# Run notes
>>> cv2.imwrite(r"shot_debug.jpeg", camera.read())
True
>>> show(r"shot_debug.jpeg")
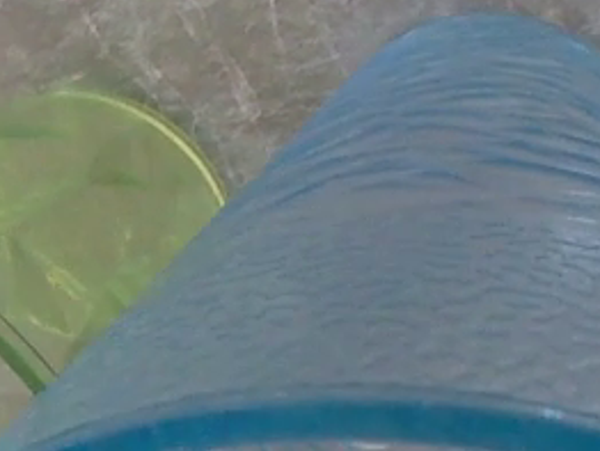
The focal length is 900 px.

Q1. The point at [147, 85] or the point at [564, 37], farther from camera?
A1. The point at [147, 85]

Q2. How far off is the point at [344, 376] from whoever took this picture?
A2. Roughly 5.1 cm

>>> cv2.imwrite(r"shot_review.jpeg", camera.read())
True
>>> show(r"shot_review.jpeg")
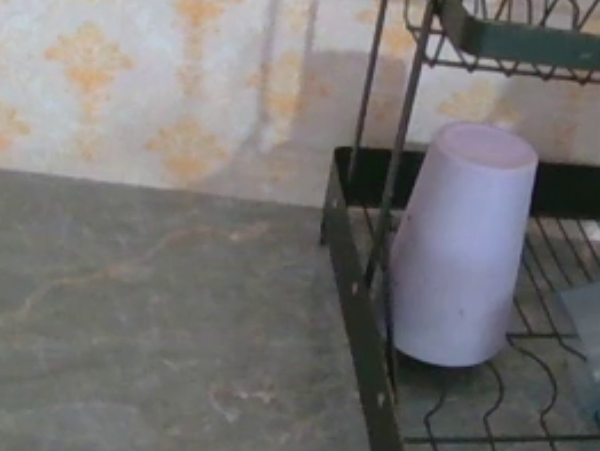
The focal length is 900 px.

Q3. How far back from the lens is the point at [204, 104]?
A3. Roughly 67.8 cm

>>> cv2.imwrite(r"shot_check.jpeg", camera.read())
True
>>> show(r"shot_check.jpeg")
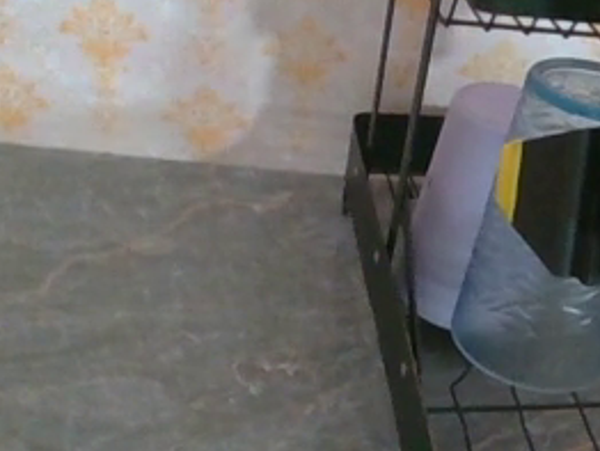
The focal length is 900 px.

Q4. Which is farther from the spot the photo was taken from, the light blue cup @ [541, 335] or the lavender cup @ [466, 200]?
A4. The lavender cup

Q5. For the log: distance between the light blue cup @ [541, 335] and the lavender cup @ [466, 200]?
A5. Roughly 10.5 cm

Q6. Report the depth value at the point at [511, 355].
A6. Roughly 40.9 cm

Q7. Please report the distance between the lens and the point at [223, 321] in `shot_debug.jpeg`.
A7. Roughly 6.3 cm

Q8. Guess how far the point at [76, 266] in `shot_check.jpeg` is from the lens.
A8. Roughly 58.9 cm

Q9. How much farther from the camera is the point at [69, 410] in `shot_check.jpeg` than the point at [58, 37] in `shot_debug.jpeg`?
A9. 29.6 cm

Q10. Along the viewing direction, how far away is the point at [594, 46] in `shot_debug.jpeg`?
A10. Roughly 16.9 cm

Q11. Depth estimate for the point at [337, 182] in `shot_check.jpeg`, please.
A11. Roughly 69.8 cm

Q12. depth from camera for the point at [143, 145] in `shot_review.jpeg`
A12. Roughly 69.8 cm

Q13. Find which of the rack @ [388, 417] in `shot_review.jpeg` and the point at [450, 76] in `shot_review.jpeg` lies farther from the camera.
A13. The point at [450, 76] in `shot_review.jpeg`

